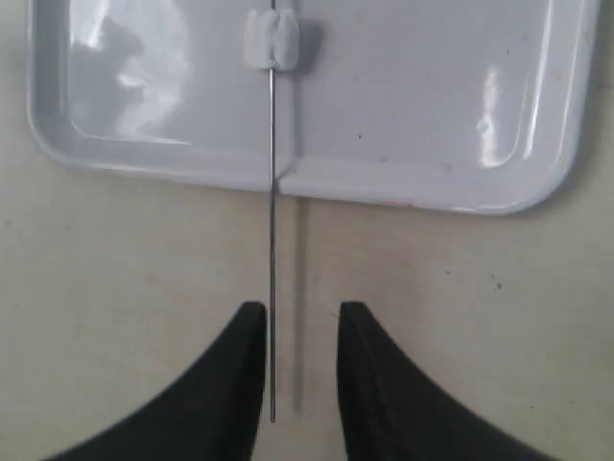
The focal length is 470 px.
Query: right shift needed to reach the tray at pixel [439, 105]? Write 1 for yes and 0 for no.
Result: 1
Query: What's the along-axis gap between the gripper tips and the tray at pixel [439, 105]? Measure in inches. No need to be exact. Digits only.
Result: 4
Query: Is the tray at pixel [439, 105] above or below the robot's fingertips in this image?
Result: above
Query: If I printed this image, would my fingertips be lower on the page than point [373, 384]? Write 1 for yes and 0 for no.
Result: 0
